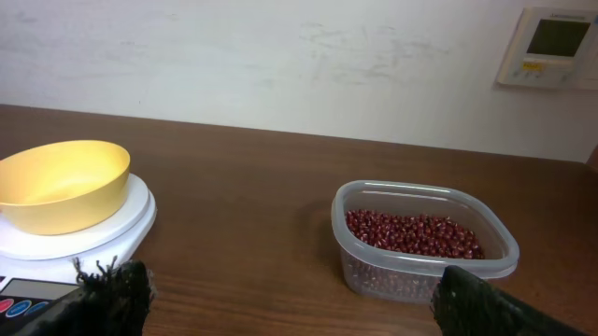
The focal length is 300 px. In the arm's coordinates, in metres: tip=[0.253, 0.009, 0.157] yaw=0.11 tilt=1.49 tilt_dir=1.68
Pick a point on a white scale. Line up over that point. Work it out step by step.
White scale: pixel (94, 234)
Spot straight below the gripper: below the picture
Gap right in the picture ≈ -0.184 m
Gap up in the picture ≈ 0.150 m
Picture right, in the arm's axes = (cos(yaw), sin(yaw)) = (cos(0.11), sin(0.11)) = (0.994, 0.110)
Picture up, in the arm's axes = (-sin(yaw), cos(yaw)) = (-0.110, 0.994)
Move = gap right * picture right + gap up * picture up = -0.184 * (0.994, 0.110) + 0.150 * (-0.110, 0.994) = (-0.199, 0.129) m
Goal = tip + move = (0.253, 0.009) + (-0.199, 0.129) = (0.054, 0.138) m
Length of the move = sqrt((-0.199)^2 + 0.129^2) = 0.237 m
Lined up to begin with (within 0.02 m)? 0.237 >= 0.02, so no
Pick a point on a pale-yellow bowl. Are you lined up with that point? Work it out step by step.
Pale-yellow bowl: pixel (61, 182)
Spot straight below the gripper: below the picture
Gap right in the picture ≈ -0.257 m
Gap up in the picture ≈ 0.216 m
Picture right, in the arm's axes = (cos(yaw), sin(yaw)) = (cos(0.11), sin(0.11)) = (0.994, 0.110)
Picture up, in the arm's axes = (-sin(yaw), cos(yaw)) = (-0.110, 0.994)
Move = gap right * picture right + gap up * picture up = -0.257 * (0.994, 0.110) + 0.216 * (-0.110, 0.994) = (-0.279, 0.186) m
Goal = tip + move = (0.253, 0.009) + (-0.279, 0.186) = (-0.026, 0.195) m
Length of the move = sqrt((-0.279)^2 + 0.186^2) = 0.335 m
Lined up (within 0.02 m)? 0.335 >= 0.02, so no
